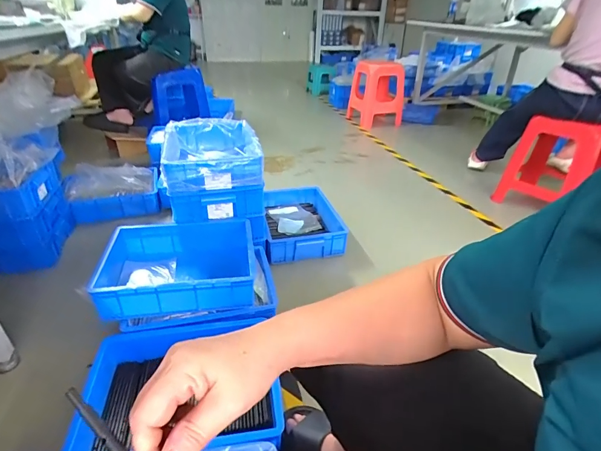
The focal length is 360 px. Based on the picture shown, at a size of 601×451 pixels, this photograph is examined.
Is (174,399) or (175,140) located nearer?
(174,399)

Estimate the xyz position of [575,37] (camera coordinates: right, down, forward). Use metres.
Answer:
(0.944, -0.646, 1.219)

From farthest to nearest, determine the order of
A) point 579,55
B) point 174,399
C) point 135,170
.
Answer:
point 135,170 > point 579,55 > point 174,399

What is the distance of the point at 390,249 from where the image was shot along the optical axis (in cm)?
187.3

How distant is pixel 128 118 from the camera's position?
243.0cm

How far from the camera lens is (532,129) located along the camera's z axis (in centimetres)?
143.1

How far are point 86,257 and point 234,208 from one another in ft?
2.345

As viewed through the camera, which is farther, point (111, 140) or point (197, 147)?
point (111, 140)

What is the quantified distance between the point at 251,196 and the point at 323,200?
1.570 ft

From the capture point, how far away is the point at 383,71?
2.621 m

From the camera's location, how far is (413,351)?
359 millimetres

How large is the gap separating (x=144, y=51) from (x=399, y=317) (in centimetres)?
268.0

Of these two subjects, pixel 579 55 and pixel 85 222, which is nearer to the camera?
pixel 579 55

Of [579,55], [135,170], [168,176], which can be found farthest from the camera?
[135,170]

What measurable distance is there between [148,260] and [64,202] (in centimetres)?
59.5

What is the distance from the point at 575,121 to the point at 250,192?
4.014 ft

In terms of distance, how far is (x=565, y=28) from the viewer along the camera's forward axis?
1212 mm

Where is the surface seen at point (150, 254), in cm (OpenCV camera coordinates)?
(-48.2, 9.4, 114.2)

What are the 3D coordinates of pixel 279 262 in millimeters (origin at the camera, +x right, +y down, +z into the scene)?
(-79, 137, 1314)

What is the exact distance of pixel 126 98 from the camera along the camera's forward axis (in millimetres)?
2279

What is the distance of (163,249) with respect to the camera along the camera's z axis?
3.793ft

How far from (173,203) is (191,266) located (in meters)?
0.209

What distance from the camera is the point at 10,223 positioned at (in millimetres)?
1182
